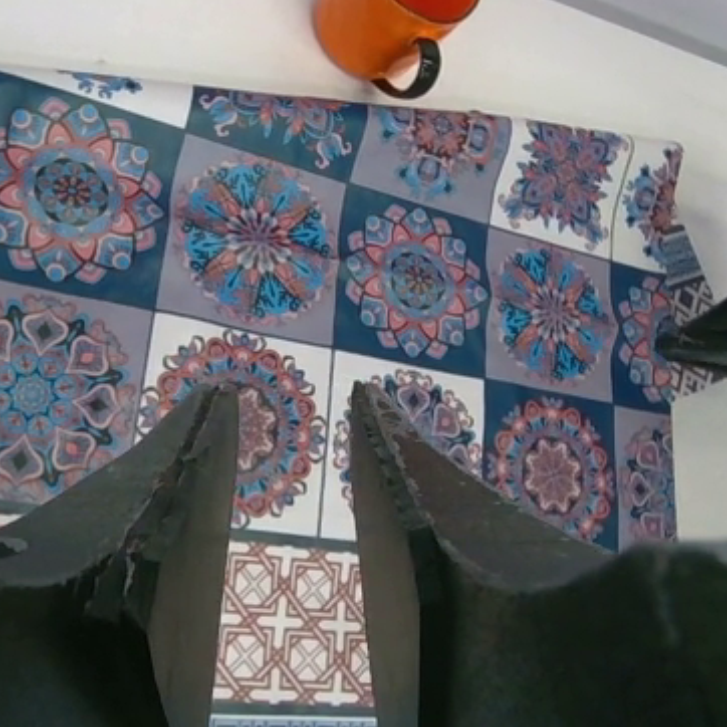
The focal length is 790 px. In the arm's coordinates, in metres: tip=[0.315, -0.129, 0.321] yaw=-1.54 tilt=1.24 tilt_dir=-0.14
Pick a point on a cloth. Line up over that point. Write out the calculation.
Cloth: pixel (33, 256)
Where the gripper would land: (48, 504)
Gap right in the image ~ -0.022 m
Gap up in the image ~ 0.134 m
Image right, in the arm's axes = (cos(yaw), sin(yaw)) = (cos(-1.54), sin(-1.54)) = (0.031, -1.000)
Image up, in the arm's axes = (-sin(yaw), cos(yaw)) = (1.000, 0.031)
Move = gap right * image right + gap up * image up = -0.022 * (0.031, -1.000) + 0.134 * (1.000, 0.031) = (0.133, 0.026) m
New position = tip + move = (0.315, -0.129) + (0.133, 0.026) = (0.448, -0.103) m
Distance to move = sqrt(0.133**2 + 0.026**2) = 0.136 m
Lined up to begin with (within 0.02 m)? 0.136 >= 0.02, so no
